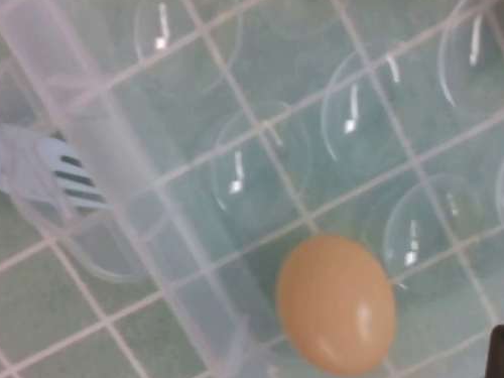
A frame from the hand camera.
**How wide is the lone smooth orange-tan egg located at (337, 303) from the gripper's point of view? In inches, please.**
About 1.6 inches

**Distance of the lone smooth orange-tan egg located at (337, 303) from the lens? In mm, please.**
About 206 millimetres

